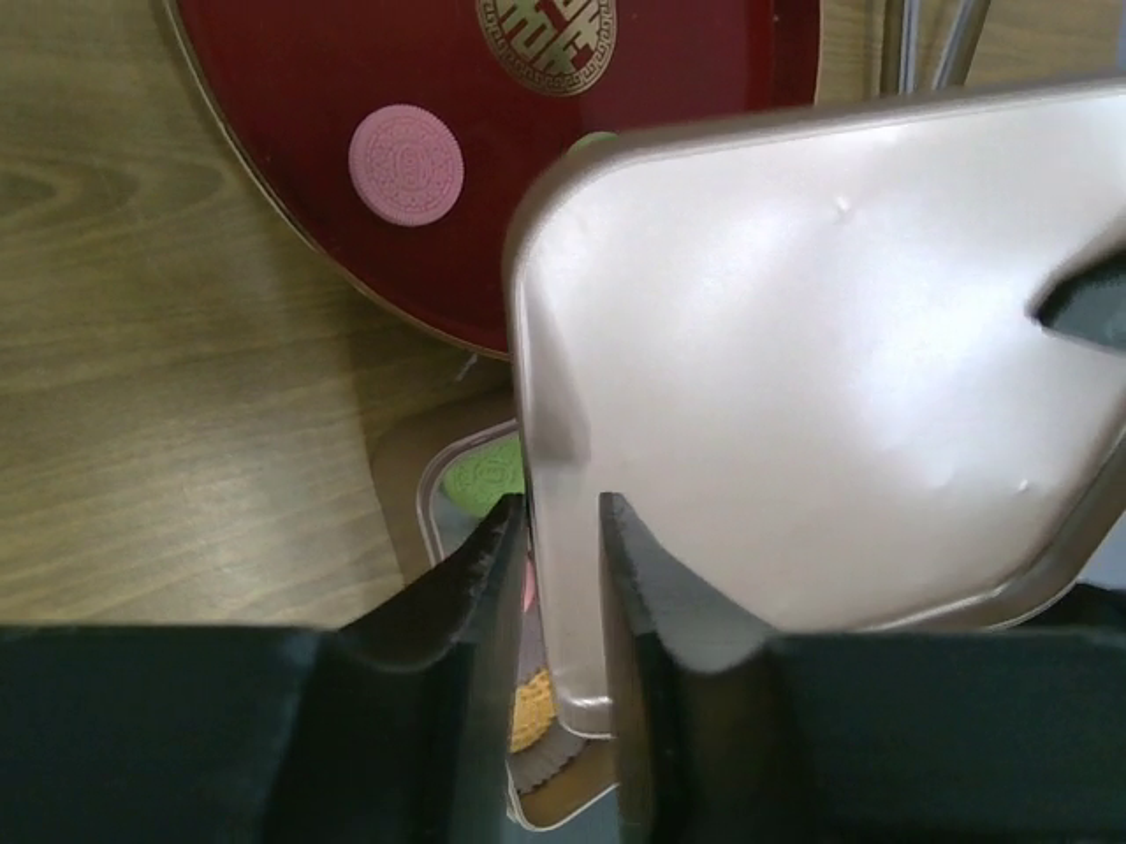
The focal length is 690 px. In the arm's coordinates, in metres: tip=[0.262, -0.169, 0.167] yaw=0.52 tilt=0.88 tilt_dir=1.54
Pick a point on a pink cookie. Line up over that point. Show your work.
Pink cookie: pixel (405, 157)
Going straight down, the gripper lands at: (554, 506)
Gap right in the picture: about 0.021 m (measured in the arm's xy plane; from this camera angle, the point appears left of the landing spot)
Gap up in the picture: about 0.102 m
Picture right, in the arm's axes = (cos(yaw), sin(yaw)) = (cos(0.52), sin(0.52)) = (0.868, 0.497)
Picture up, in the arm's axes = (-sin(yaw), cos(yaw)) = (-0.497, 0.868)
Move = gap right * picture right + gap up * picture up = 0.021 * (0.868, 0.497) + 0.102 * (-0.497, 0.868) = (-0.032, 0.099) m
Goal = tip + move = (0.262, -0.169) + (-0.032, 0.099) = (0.230, -0.070) m
Length of the move = sqrt((-0.032)^2 + 0.099^2) = 0.104 m
Lined up before moving (within 0.02 m)? 0.104 >= 0.02, so no
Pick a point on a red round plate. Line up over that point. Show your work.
Red round plate: pixel (521, 78)
Going straight down, the gripper lands at: (554, 506)
Gap right in the picture: about 0.074 m (measured in the arm's xy plane; from this camera angle, the point appears left of the landing spot)
Gap up in the picture: about 0.141 m
Picture right, in the arm's axes = (cos(yaw), sin(yaw)) = (cos(0.52), sin(0.52)) = (0.868, 0.497)
Picture up, in the arm's axes = (-sin(yaw), cos(yaw)) = (-0.497, 0.868)
Move = gap right * picture right + gap up * picture up = 0.074 * (0.868, 0.497) + 0.141 * (-0.497, 0.868) = (-0.006, 0.159) m
Goal = tip + move = (0.262, -0.169) + (-0.006, 0.159) = (0.256, -0.010) m
Length of the move = sqrt((-0.006)^2 + 0.159^2) = 0.159 m
Lined up before moving (within 0.02 m)? 0.159 >= 0.02, so no
